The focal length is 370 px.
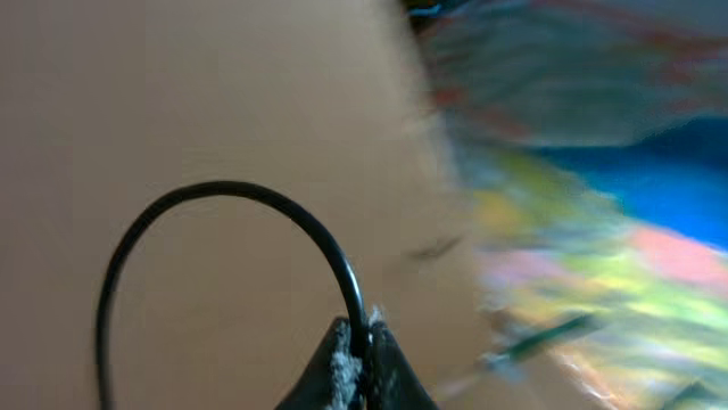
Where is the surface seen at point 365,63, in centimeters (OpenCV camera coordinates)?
(0.0, -15.7, 40.6)

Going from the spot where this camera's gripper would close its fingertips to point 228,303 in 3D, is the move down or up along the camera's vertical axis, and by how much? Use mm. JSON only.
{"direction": "down", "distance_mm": 81}

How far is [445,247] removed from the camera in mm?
630

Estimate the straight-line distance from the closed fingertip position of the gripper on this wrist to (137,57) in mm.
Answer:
308

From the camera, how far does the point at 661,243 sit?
1252 mm

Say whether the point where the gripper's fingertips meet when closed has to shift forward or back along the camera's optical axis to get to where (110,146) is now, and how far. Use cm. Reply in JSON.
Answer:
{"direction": "forward", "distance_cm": 21.0}

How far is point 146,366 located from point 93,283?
0.147 meters

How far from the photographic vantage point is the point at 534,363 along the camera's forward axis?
103.2 centimetres

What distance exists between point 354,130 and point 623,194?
1.451 metres

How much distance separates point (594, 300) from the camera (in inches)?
46.39

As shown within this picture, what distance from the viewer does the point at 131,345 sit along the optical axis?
15.73 inches

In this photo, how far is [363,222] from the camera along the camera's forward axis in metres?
0.503

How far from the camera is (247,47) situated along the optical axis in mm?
335

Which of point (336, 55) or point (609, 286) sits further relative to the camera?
point (609, 286)

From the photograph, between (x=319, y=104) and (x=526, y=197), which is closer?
(x=319, y=104)

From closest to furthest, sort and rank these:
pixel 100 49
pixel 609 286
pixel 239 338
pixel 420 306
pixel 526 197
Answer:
pixel 100 49, pixel 239 338, pixel 420 306, pixel 609 286, pixel 526 197

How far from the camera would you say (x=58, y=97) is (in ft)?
0.905

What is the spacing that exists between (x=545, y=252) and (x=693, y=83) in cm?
89.6

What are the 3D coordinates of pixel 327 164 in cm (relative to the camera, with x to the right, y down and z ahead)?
(-4.5, -4.8, 43.2)

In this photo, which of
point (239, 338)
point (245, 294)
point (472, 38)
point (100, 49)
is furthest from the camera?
point (472, 38)

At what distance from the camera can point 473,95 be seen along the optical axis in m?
2.092

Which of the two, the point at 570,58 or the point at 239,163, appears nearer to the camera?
the point at 239,163

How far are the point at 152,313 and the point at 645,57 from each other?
77.48 inches

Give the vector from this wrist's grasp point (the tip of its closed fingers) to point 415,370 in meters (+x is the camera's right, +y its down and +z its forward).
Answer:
(0.110, 0.323, 0.704)

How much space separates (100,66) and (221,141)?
0.108m

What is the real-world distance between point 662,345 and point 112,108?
136.3 cm

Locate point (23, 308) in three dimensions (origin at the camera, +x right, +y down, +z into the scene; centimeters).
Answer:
(-29.8, 8.9, 31.9)
